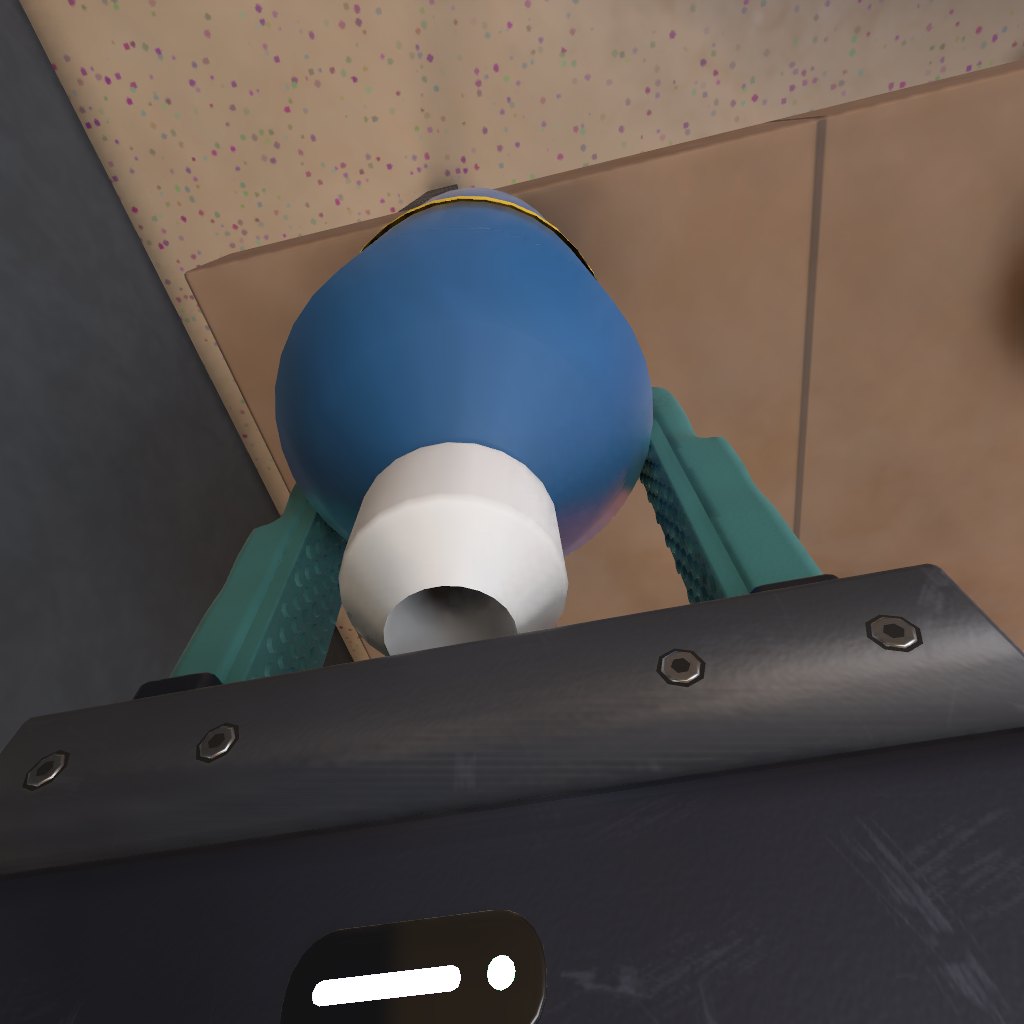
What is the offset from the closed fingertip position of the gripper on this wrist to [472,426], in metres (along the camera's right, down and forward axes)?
(0.000, 0.002, -0.066)

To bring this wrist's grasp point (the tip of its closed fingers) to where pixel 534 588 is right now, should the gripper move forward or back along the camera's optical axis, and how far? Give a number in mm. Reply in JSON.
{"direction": "back", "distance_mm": 82}

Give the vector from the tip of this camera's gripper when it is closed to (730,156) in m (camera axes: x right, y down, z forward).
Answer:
(0.087, -0.118, 0.064)

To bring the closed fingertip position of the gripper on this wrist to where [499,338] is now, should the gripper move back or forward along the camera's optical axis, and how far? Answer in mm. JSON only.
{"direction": "back", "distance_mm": 60}

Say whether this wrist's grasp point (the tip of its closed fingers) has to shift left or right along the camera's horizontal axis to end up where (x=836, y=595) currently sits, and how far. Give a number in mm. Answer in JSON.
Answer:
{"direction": "right", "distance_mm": 40}

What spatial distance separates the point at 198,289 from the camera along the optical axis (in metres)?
0.234

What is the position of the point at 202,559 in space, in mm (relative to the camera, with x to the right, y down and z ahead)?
(-499, 77, 936)

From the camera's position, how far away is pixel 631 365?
0.108 metres

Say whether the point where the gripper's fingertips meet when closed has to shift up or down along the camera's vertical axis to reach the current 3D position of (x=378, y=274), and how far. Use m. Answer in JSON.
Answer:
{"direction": "up", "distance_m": 0.025}

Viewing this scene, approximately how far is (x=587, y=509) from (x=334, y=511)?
0.047 metres

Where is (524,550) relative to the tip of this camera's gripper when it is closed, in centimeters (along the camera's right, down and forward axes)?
(0.7, 1.9, -8.3)

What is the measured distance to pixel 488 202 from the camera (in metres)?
0.154

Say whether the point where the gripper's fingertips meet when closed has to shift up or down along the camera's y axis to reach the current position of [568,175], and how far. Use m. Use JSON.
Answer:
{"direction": "up", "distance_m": 0.120}

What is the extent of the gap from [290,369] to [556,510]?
0.055 meters

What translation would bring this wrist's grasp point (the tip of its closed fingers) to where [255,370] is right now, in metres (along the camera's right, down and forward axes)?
(-0.106, -0.047, 0.101)

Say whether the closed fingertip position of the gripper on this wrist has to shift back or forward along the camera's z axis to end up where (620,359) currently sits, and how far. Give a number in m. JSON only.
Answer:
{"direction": "back", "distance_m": 0.047}

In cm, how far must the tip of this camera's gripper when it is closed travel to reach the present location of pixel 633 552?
17.9

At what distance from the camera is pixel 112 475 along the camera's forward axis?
0.780 metres

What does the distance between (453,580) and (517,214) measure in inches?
4.46

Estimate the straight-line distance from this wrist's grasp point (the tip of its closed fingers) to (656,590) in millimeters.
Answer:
204
